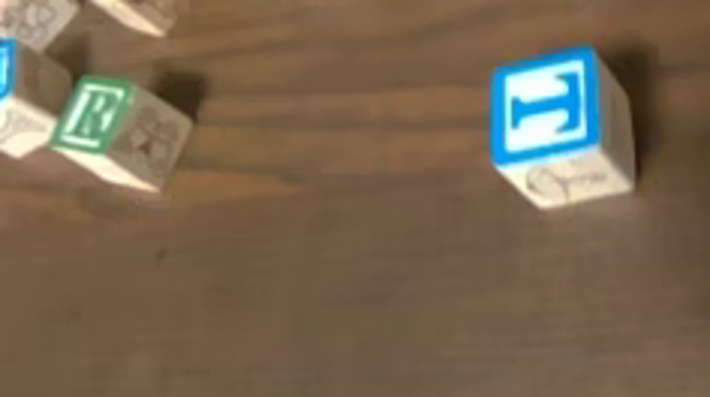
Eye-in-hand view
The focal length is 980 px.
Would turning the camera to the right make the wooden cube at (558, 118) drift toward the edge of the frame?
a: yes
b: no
b
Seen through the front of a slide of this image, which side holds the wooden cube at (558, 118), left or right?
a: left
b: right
b
